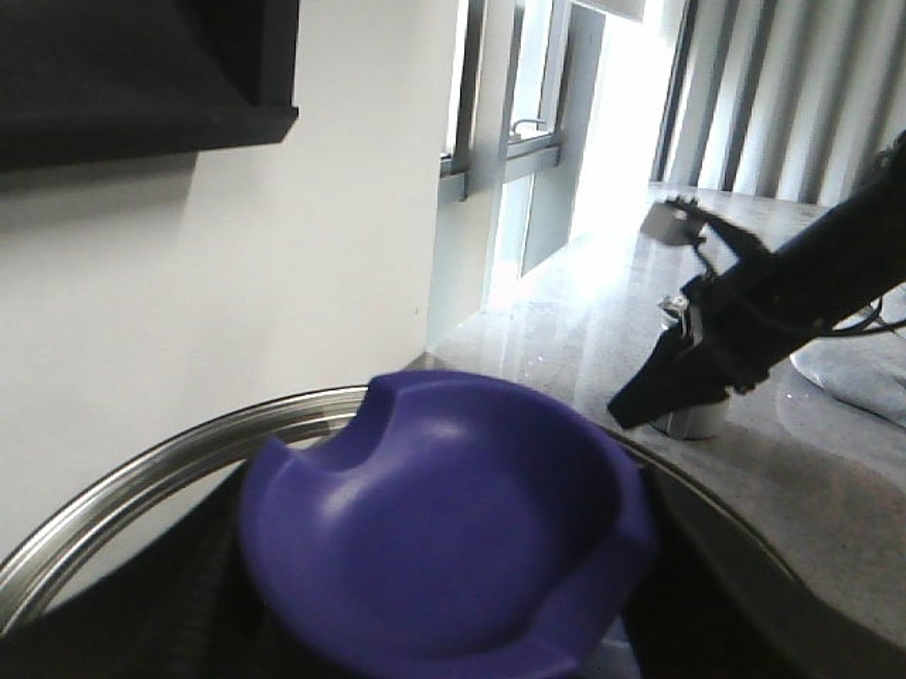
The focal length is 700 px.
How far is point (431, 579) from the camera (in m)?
0.091
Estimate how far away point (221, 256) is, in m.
0.494
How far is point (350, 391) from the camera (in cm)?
19.5
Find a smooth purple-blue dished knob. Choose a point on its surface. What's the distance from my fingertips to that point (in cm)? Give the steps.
Where the fingertips would meet: pixel (451, 509), depth: about 11.6 cm
Smooth purple-blue dished knob: pixel (467, 536), depth: about 9.7 cm
Forward = object depth - fingertip depth = 9.7 - 11.6 = -1.9 cm
Right of the fingertips: about 0.2 cm
Down from the fingertips: about -0.2 cm
Distance = sqrt(forward^2 + right^2 + down^2) = sqrt((-1.9)^2 + 0.2^2 + (-0.2)^2) = 1.9 cm
